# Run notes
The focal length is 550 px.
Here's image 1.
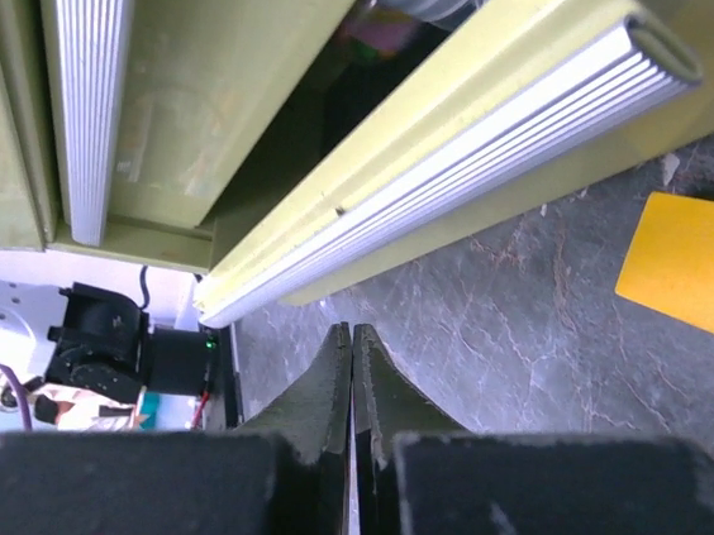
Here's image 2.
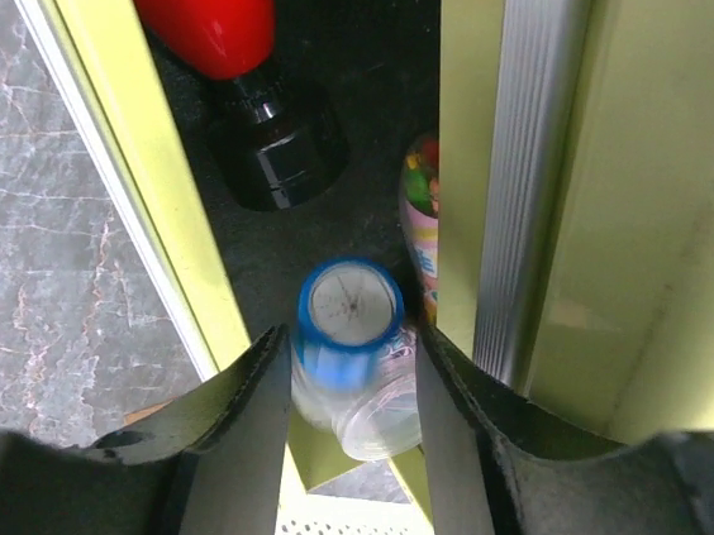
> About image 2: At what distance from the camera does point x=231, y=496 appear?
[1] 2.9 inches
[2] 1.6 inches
[1] 2.9 inches
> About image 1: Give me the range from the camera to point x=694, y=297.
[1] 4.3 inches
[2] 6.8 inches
[1] 4.3 inches
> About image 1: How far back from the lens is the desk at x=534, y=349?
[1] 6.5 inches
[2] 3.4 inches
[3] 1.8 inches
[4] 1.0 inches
[1] 6.5 inches
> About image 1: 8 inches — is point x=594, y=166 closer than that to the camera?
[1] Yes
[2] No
[1] Yes
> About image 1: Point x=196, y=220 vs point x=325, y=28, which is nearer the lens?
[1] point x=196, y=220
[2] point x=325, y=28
[2] point x=325, y=28
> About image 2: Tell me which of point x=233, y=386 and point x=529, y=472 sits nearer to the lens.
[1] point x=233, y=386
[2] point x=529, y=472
[2] point x=529, y=472
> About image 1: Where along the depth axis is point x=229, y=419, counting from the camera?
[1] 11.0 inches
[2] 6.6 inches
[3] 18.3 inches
[3] 18.3 inches
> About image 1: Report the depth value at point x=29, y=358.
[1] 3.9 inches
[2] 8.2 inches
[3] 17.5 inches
[3] 17.5 inches
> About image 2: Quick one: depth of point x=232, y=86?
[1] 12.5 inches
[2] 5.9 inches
[2] 5.9 inches
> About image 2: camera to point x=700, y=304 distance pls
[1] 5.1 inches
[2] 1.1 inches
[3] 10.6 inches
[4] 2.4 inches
[4] 2.4 inches
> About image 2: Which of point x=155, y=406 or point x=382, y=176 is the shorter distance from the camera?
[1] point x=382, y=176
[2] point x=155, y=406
[1] point x=382, y=176
